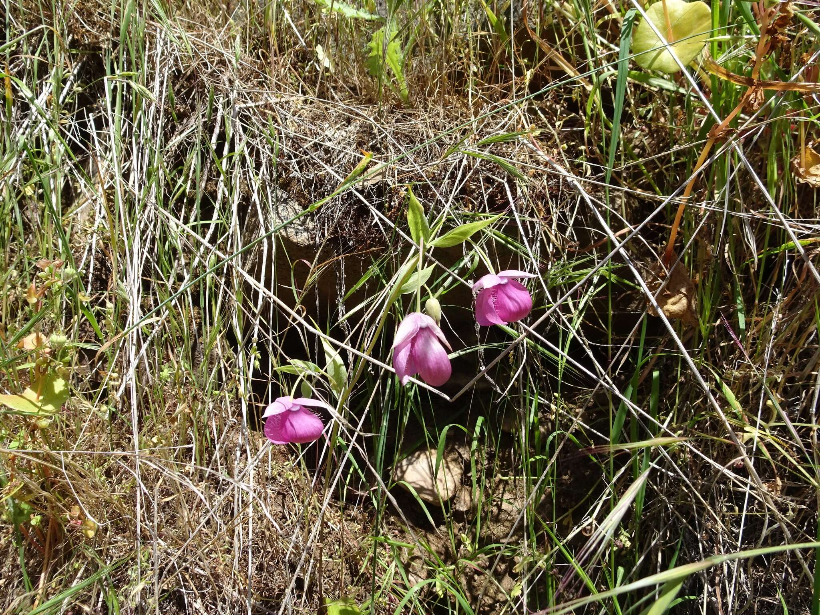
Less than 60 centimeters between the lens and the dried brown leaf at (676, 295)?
yep
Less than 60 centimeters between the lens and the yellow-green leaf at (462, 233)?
yep
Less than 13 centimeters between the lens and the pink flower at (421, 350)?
nope
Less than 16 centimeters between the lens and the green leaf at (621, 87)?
nope
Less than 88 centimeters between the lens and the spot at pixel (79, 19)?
yep
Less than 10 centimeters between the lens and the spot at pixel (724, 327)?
nope
